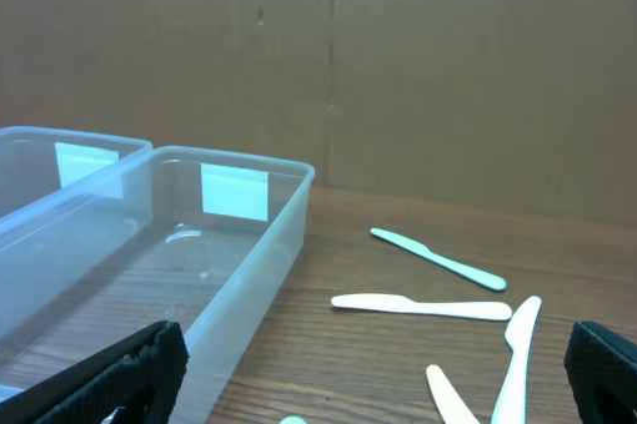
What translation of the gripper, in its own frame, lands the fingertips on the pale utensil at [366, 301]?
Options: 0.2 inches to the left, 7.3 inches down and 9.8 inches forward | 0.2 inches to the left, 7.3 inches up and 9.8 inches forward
0.2 inches to the left, 7.3 inches down and 9.8 inches forward
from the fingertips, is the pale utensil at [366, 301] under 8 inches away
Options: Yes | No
No
